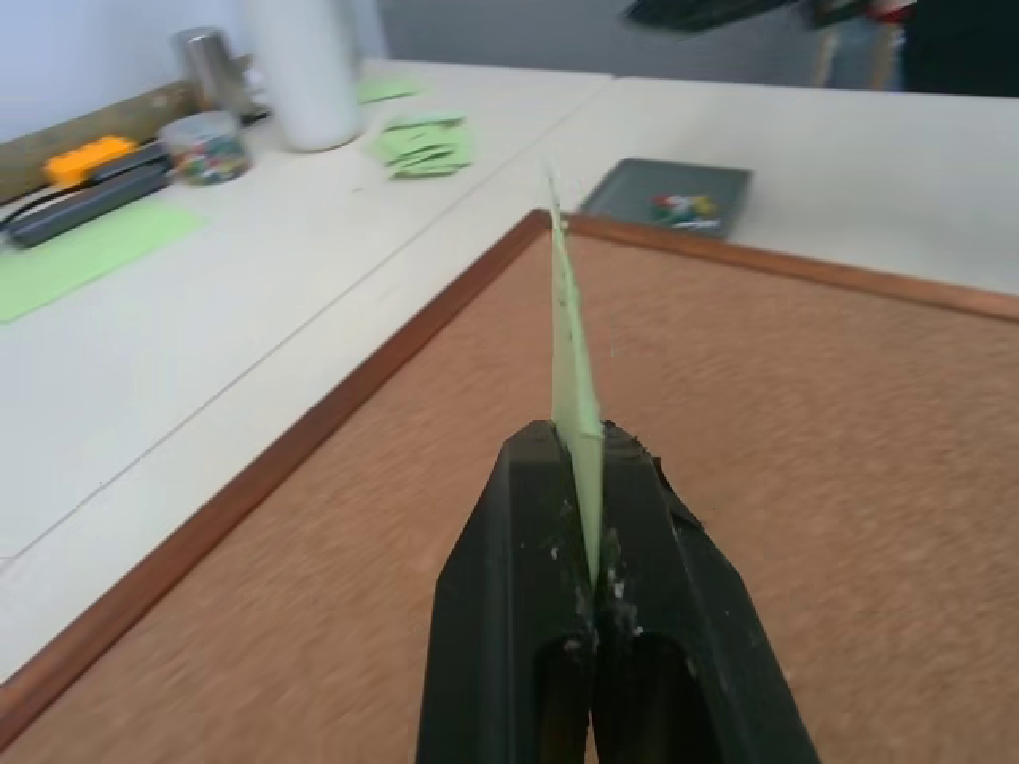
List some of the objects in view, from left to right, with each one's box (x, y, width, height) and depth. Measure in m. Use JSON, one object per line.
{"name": "green sticky note", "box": [0, 199, 204, 123], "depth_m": 0.435}
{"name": "brown cork board", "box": [2, 216, 1017, 548], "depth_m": 0.229}
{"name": "orange plastic object", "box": [45, 135, 94, 51], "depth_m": 0.546}
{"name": "clear plastic container", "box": [159, 111, 93, 74], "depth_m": 0.508}
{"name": "silver metal cup", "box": [172, 27, 92, 92], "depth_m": 0.595}
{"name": "green sticky note", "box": [369, 138, 31, 28], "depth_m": 0.536}
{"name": "green sticky note", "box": [376, 126, 73, 36], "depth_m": 0.528}
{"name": "green sticky note", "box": [384, 111, 83, 20], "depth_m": 0.566}
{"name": "green sticky note", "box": [392, 162, 70, 18], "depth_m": 0.489}
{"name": "green sticky note", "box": [392, 146, 65, 23], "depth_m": 0.504}
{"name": "green sticky note", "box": [444, 127, 30, 40], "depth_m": 0.507}
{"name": "gray square tray", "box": [580, 158, 172, 81], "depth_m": 0.416}

